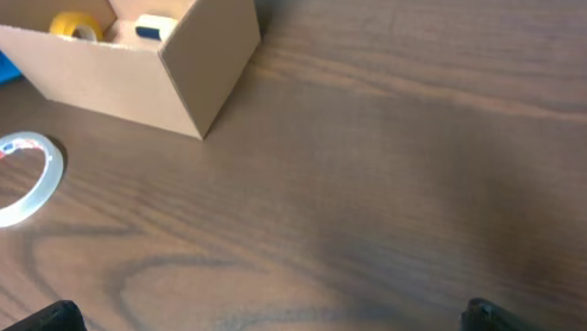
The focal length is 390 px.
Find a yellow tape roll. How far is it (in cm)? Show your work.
Pixel: (75, 24)
Endpoints: (52, 20), (100, 29)
Span in the image = sqrt((100 - 52)**2 + (29 - 20)**2) = 49 px
Real span ~ 4.7 cm
Distance = focal length * real span / span in the image = 390 * 4.7 / 49 = 37.4 cm
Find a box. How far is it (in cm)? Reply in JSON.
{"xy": [155, 82], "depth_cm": 29.0}
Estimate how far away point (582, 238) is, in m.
0.25
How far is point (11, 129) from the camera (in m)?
0.39
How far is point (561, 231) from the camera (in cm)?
25.7
